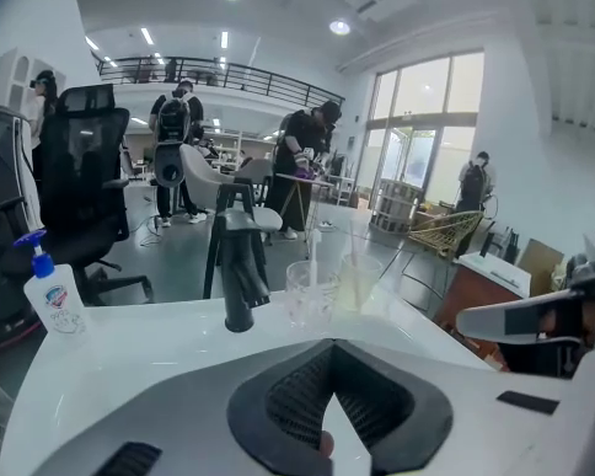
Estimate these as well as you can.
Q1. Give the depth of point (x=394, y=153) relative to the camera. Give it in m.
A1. 4.127 m

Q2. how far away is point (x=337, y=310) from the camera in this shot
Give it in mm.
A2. 326 mm

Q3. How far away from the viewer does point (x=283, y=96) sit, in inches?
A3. 191.4 in

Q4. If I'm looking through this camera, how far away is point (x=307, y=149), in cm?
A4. 157.3 cm

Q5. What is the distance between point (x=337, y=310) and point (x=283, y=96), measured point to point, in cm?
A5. 628.0 cm

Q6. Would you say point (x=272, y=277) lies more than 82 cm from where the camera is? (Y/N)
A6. Y

